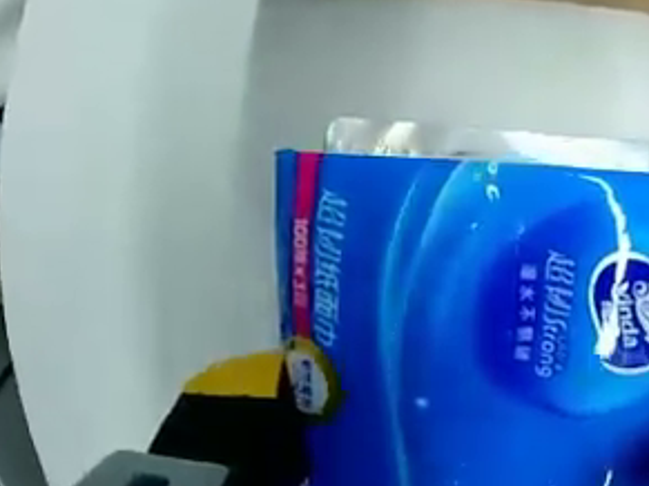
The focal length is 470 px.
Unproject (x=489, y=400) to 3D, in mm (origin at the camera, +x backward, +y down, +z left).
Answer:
(-73, 27, -26)

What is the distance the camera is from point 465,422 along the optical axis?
0.074 meters

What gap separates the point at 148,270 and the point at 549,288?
5.93 inches

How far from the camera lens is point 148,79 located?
0.168m

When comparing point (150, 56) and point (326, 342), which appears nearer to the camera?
point (326, 342)

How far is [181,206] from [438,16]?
0.112 meters

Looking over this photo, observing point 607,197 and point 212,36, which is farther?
point 212,36

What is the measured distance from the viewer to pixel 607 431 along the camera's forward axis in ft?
0.223

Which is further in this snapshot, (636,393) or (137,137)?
(137,137)

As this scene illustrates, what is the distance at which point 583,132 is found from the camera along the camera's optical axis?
5.07 inches

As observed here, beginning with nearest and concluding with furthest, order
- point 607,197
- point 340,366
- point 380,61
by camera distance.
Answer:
point 607,197 → point 340,366 → point 380,61

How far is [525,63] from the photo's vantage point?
13.1 centimetres

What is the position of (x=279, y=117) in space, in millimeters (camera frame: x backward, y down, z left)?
(-155, -41, 16)

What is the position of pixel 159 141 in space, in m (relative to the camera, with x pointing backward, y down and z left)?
(-0.169, -0.034, 0.064)

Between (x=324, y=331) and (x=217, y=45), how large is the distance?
0.392 ft

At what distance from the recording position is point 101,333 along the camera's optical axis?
18.7 centimetres

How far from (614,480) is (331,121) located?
129 mm

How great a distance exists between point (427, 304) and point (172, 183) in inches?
4.84

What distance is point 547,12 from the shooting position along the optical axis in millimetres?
126

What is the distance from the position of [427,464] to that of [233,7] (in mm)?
156

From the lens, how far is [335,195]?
0.081 meters

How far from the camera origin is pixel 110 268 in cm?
18.1

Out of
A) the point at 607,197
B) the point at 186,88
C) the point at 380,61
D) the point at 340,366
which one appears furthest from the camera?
the point at 186,88
